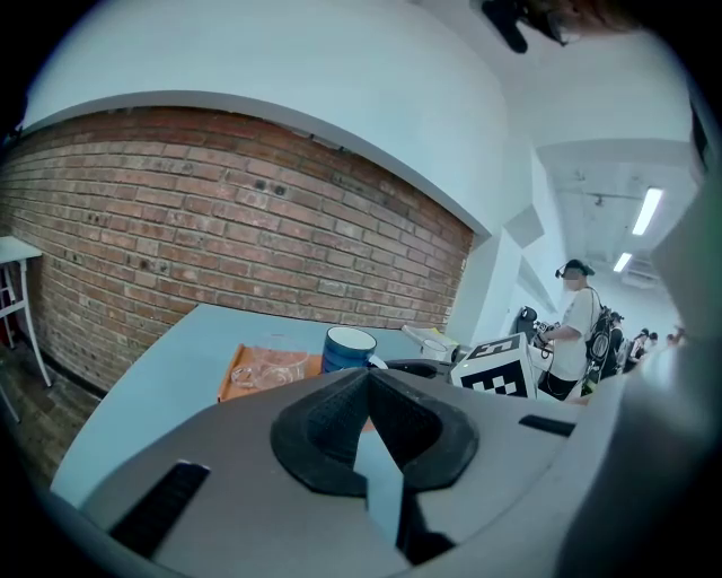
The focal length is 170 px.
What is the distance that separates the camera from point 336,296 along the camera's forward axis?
2.211 feet

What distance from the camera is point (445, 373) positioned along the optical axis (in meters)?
0.184

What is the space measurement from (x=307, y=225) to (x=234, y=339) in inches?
16.93

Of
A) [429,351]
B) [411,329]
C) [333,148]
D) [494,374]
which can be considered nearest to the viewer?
[494,374]

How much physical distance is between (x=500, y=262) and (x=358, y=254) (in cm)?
82.1

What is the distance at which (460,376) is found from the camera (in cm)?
12.7

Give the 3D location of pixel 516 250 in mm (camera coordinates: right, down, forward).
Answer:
(1000, -244, 889)

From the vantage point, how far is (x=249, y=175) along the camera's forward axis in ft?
1.468

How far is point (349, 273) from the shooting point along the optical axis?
26.57 inches

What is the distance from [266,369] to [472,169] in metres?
1.068

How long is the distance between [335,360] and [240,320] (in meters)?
0.440

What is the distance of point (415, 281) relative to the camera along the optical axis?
0.828 metres

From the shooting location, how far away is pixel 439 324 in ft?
3.231

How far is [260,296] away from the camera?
1.813 ft

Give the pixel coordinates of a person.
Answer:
(574, 329)

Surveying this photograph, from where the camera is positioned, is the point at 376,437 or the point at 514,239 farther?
the point at 514,239

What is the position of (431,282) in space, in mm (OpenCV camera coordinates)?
(361, -23, 875)

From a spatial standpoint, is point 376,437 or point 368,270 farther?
point 368,270
